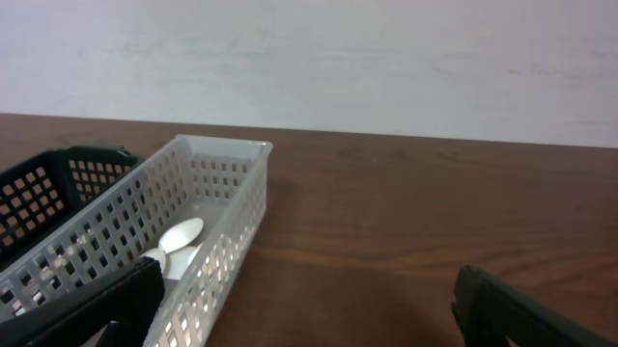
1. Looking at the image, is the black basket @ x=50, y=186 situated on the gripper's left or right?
In this image, the black basket @ x=50, y=186 sits on the gripper's left.
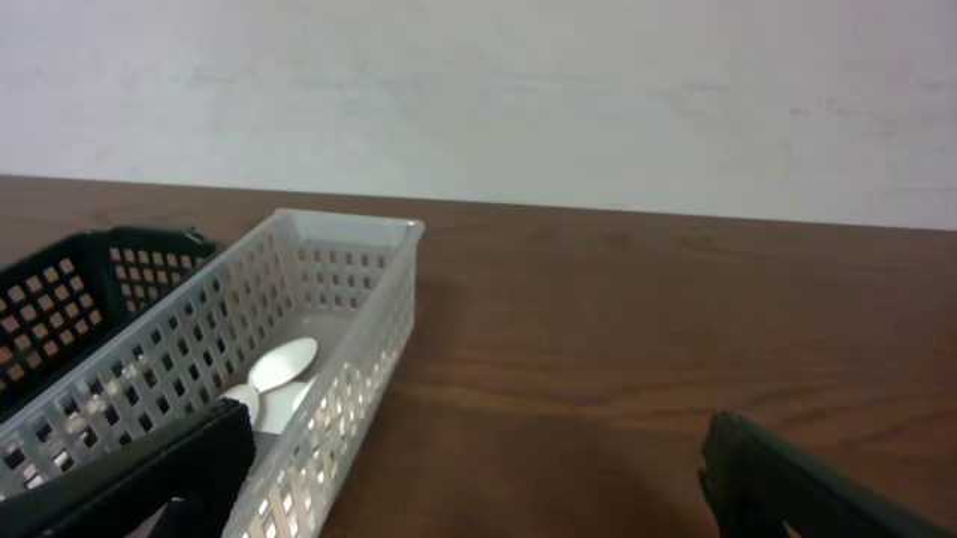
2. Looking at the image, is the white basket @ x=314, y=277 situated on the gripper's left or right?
In this image, the white basket @ x=314, y=277 sits on the gripper's left.
